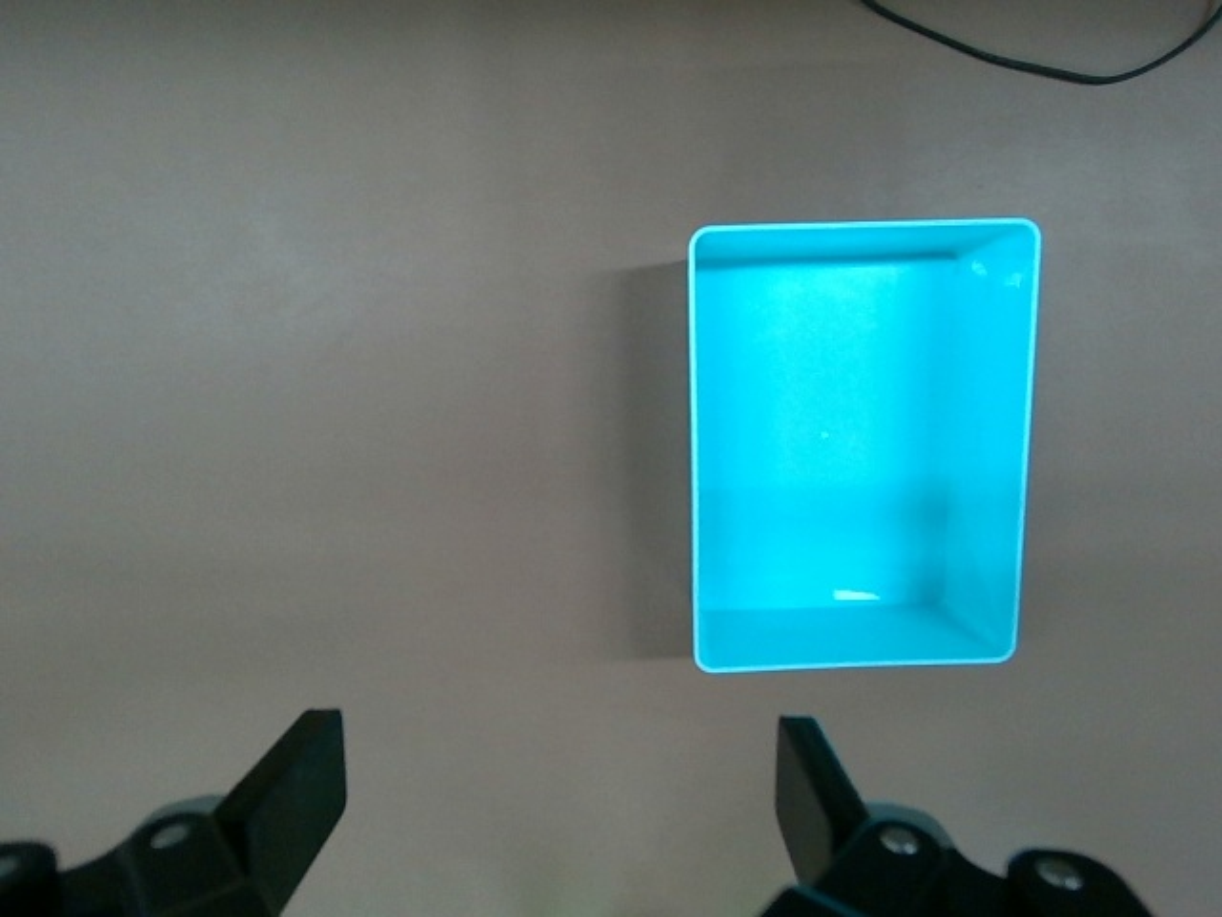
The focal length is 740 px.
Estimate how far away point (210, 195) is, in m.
0.590
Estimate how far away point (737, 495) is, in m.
0.626
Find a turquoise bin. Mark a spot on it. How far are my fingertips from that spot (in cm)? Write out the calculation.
Where the fingertips would meet: pixel (567, 730), depth ≈ 16.4 cm
Turquoise bin: pixel (863, 352), depth ≈ 60.7 cm
Ahead = object depth − fingertip depth = 60.7 − 16.4 = 44.3 cm
Right of the fingertips ≈ 21.5 cm
Down from the fingertips ≈ -14.9 cm
Distance = √(ahead² + right² + down²) = √(44.3² + 21.5² + (-14.9)²) = 51.4 cm
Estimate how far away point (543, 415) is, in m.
0.618
